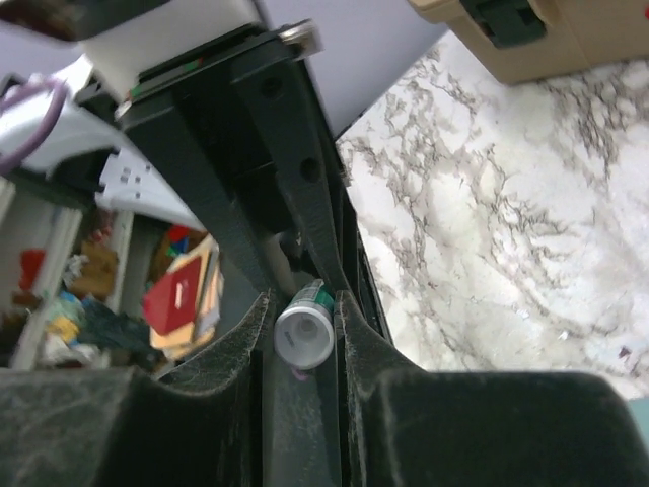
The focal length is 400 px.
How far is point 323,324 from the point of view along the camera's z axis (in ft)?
0.43

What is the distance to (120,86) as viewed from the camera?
14.1 cm

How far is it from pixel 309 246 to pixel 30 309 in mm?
2431

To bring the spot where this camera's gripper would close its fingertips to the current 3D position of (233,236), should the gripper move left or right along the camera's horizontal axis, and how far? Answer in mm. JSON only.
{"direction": "left", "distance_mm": 31}

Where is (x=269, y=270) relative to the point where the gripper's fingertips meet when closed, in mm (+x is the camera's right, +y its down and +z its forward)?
(-17, -10, 10)

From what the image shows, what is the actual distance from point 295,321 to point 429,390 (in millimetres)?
102

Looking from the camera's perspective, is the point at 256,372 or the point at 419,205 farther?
the point at 419,205

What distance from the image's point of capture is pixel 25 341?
1900 millimetres

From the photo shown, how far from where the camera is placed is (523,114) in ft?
1.53

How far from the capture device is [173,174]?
0.468 ft

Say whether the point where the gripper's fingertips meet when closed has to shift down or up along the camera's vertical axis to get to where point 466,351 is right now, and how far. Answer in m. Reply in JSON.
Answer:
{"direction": "down", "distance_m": 0.091}

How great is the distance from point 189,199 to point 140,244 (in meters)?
3.05

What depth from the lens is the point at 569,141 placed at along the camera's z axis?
1.360 feet

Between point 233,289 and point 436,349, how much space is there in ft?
1.63

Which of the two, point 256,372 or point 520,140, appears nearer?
point 256,372

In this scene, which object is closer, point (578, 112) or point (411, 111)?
point (578, 112)

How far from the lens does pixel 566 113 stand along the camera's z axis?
0.43 m

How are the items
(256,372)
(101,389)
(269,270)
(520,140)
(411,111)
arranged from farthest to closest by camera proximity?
(411,111) > (520,140) > (269,270) > (256,372) > (101,389)

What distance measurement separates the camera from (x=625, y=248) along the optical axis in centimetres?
34.5

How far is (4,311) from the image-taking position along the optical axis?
194.2 centimetres

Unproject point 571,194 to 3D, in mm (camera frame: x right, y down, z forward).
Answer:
(245, -52, 395)

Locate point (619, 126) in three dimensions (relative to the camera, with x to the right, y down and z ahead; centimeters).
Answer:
(28.5, -11.7, 38.3)

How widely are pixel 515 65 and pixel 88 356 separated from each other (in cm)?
209.5

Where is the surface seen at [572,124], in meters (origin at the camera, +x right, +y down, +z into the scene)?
(0.261, -0.130, 0.419)

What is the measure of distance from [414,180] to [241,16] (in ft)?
1.48

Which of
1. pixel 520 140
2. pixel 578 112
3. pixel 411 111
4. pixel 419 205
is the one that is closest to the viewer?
pixel 578 112

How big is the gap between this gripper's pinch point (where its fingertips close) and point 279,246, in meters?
0.03
